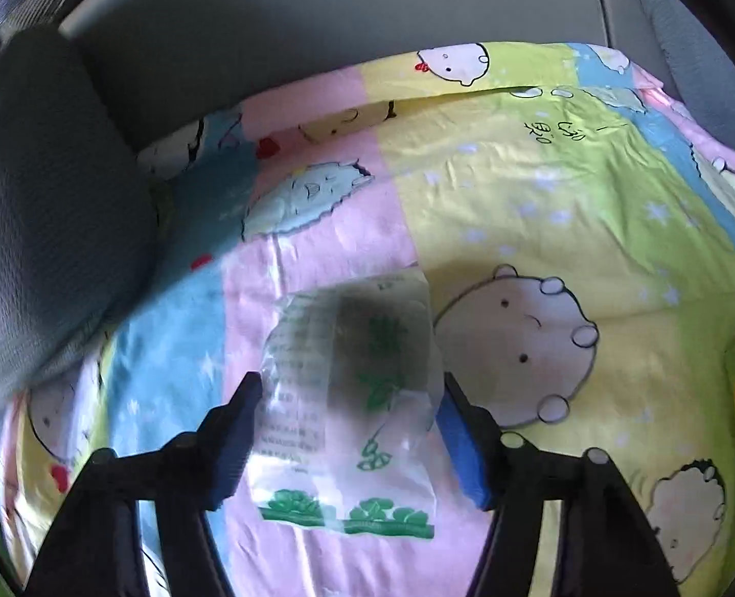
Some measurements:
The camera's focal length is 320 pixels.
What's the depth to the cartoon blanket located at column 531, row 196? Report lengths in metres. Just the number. 0.163
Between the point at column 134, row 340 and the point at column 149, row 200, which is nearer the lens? point at column 134, row 340
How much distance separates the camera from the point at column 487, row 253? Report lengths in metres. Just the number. 0.152
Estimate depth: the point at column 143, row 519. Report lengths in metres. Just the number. 0.115
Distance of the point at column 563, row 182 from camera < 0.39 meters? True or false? True
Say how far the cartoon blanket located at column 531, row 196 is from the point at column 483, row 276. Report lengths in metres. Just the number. 0.068
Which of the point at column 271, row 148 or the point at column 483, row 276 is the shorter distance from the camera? point at column 483, row 276
